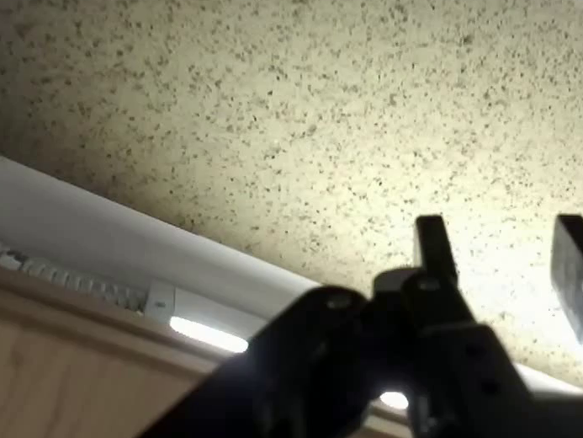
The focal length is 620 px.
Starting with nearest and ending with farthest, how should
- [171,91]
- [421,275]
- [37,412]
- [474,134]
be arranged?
[421,275] < [37,412] < [171,91] < [474,134]

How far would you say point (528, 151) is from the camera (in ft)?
1.647

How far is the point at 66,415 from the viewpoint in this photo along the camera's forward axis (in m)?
0.179

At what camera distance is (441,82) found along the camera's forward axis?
18.95 inches

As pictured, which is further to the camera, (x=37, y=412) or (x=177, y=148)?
(x=177, y=148)

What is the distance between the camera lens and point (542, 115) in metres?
0.500

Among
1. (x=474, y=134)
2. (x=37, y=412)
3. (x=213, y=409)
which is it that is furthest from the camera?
(x=474, y=134)

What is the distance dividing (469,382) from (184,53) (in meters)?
0.398

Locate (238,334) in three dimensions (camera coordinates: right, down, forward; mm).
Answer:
(-30, 69, 382)

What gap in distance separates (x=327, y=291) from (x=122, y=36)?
1.204 feet

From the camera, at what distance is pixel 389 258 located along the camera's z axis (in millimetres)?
491

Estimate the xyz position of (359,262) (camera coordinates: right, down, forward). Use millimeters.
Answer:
(54, 34, 487)

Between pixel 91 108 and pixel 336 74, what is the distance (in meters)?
0.172

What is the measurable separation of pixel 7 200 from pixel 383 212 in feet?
0.849

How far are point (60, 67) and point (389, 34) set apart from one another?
0.764 feet

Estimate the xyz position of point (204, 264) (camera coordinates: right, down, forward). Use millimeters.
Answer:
(-61, 32, 460)

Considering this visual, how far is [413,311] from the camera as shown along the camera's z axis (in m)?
0.117

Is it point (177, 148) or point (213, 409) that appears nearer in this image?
point (213, 409)

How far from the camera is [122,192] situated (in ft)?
1.478

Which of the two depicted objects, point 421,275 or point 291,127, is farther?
point 291,127

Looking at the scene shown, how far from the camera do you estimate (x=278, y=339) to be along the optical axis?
110 millimetres

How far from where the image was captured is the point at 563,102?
0.503m

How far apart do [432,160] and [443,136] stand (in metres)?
0.022
